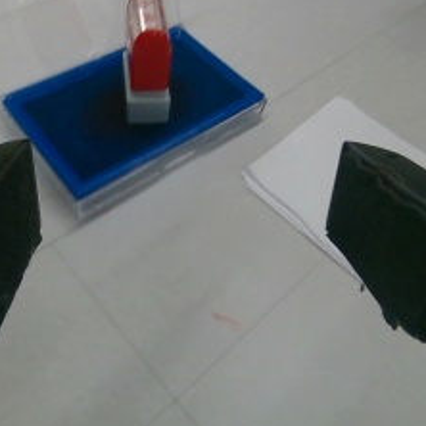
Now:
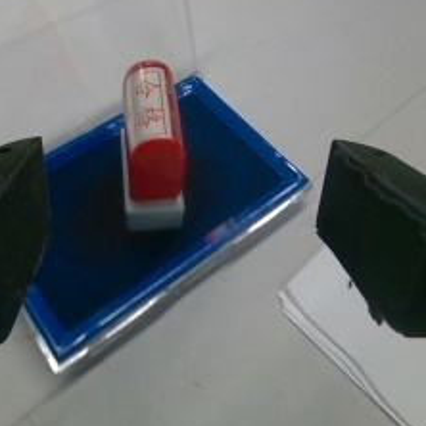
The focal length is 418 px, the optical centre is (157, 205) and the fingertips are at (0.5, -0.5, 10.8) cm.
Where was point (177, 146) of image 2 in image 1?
[166, 41]
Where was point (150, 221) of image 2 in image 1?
[144, 114]
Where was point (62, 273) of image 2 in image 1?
[78, 147]
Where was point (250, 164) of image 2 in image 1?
[220, 85]
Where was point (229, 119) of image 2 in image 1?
[205, 56]
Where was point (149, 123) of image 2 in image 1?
[146, 23]
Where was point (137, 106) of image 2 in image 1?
[136, 16]
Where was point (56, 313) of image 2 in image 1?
[76, 170]
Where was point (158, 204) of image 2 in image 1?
[151, 95]
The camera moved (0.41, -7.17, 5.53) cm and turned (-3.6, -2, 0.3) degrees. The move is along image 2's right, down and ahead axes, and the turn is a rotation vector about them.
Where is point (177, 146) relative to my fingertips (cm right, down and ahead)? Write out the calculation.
In image 1: (166, 41)
Lens distortion: small
With the camera's turn undone = (166, 41) rotated by (3.6, 2, -0.3) degrees = (180, 10)
Parallax in y = 10 - 146 = -136 px
Pixels from centre = 10 - 205 = -195 px
Depth = (focal length · move down - pixels from centre · move ahead) / parallax = (418 · (-7.17) - (-195) · 5.53) / (-136) = (-2997.06 - (-1078.35)) / (-136) = -1918.71 / (-136) = 14.1 cm
Right of the camera = (x - centre x) · depth / focal length = (177 - 157) · 14.1 / 418 = 0.7 cm
Down from the camera = (y - centre y) · depth / focal length = (146 - 205) · 14.1 / 418 = -2.0 cm
From the fingertips = (right, down, depth) - fingertips = (0.7, -2.0, 14.1) - (0.5, -0.5, 10.8) = (0.2, -1.5, 3.3) cm
Is that point where the fingertips would close? no
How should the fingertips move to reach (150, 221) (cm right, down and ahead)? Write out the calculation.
In image 1: (144, 114)
Lens distortion: small
With the camera's turn undone = (144, 114) rotated by (3.6, 2, -0.3) degrees = (158, 86)
Parallax in y = 86 - 221 = -135 px
Pixels from centre = 86 - 205 = -119 px
Depth = (focal length · move down - pixels from centre · move ahead) / parallax = (418 · (-7.17) - (-119) · 5.53) / (-135) = (-2997.06 - (-658.07)) / (-135) = -2338.99 / (-135) = 17.3 cm
Right of the camera = (x - centre x) · depth / focal length = (150 - 157) · 17.3 / 418 = -0.3 cm
Down from the camera = (y - centre y) · depth / focal length = (221 - 205) · 17.3 / 418 = 0.7 cm
From the fingertips = (right, down, depth) - fingertips = (-0.3, 0.7, 17.3) - (0.5, -0.5, 10.8) = (-0.8, 1.2, 6.5) cm
Is that point where the fingertips would close? no
